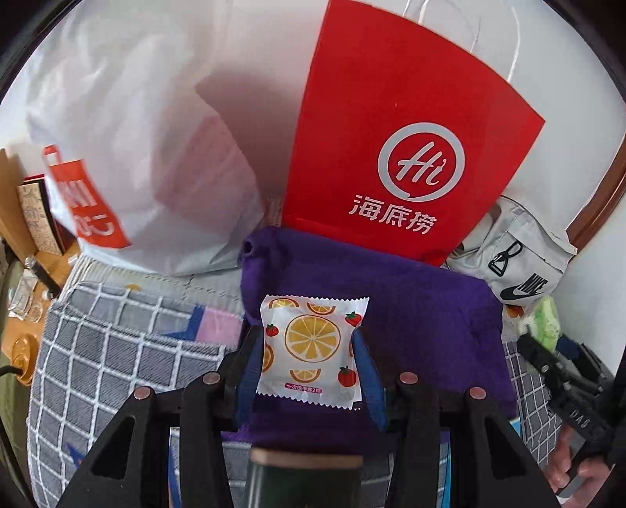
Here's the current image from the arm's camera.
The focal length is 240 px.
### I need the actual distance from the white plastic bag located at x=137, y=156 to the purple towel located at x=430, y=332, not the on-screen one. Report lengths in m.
0.329

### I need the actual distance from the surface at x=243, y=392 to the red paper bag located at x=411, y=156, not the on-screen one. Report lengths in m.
0.206

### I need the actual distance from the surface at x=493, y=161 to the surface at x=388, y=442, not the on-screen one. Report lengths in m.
0.289

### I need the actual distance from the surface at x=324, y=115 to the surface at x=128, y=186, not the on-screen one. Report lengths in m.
0.148

